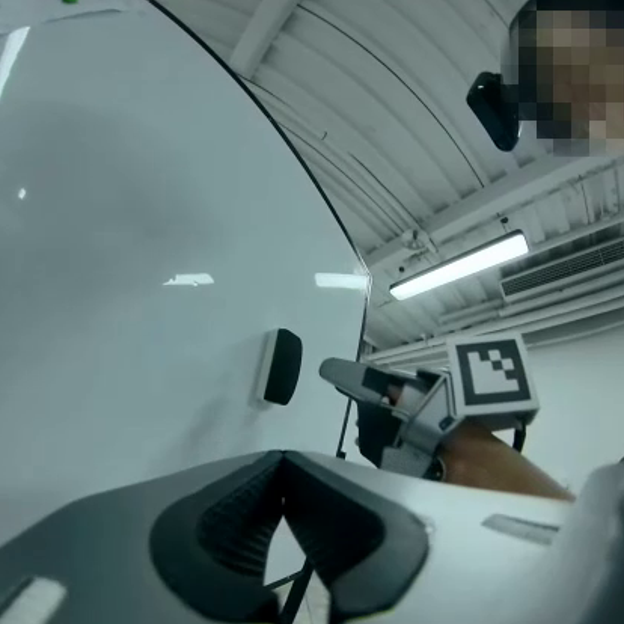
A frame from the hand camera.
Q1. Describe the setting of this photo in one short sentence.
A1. It is an indoor space with a white ribbed ceiling and a bright overhead light.

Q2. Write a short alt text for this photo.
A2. A hand-worn gripper device reaches toward an eraser on a whiteboard, seen from a wrist-style camera.

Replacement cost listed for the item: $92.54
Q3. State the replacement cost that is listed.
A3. $92.54

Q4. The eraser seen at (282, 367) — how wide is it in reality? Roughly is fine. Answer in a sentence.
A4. In reality, the eraser seen at (282, 367) is 60 mm wide.

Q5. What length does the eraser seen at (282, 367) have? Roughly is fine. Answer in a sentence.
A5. Lengthwise, the eraser seen at (282, 367) comes in at around 110 mm.

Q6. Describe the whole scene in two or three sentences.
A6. A glossy whiteboard fills the left side of the view, with a black and white eraser on it. On the right, a person's arm with a gripper device bearing a black and white square marker reaches toward the board. Dark gripper jaws show at the bottom, and a ceiling with a long light is overhead.

